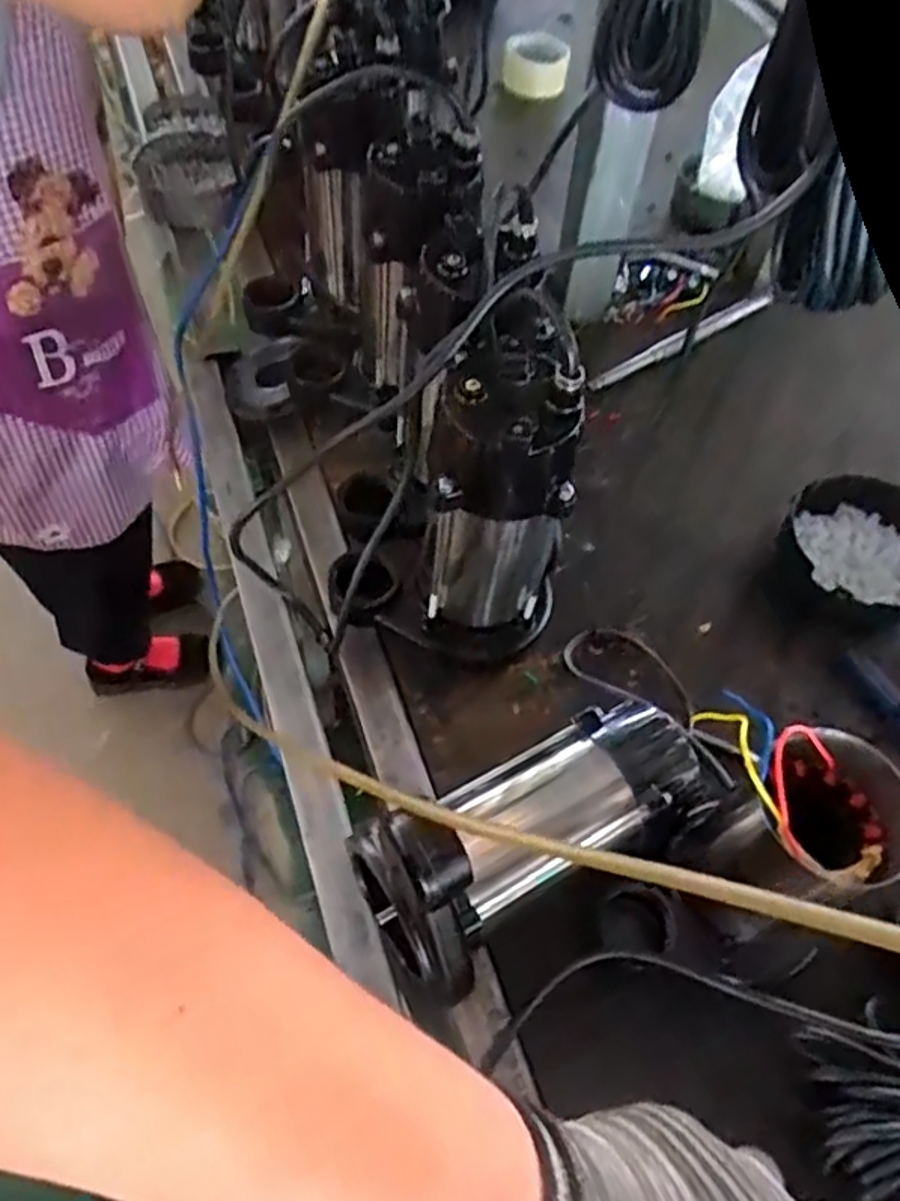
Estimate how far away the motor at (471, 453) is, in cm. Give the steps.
Edge pixels: (543, 291), (448, 657)
True size ≈ 26.0 cm
Size in pixels = √((543 - 448)² + (657 - 291)²) = 378 px
Focal length ≈ 840 px
Distance from the camera = focal length × true size / size in pixels = 840 × 26.0 / 378 = 57.8 cm
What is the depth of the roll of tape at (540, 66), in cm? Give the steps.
Edge pixels: (536, 30), (536, 102)
True size ≈ 10.1 cm
Size in pixels = 102 - 30 = 72 px
Distance from the camera = focal length × true size / size in pixels = 840 × 10.1 / 72 = 117.8 cm
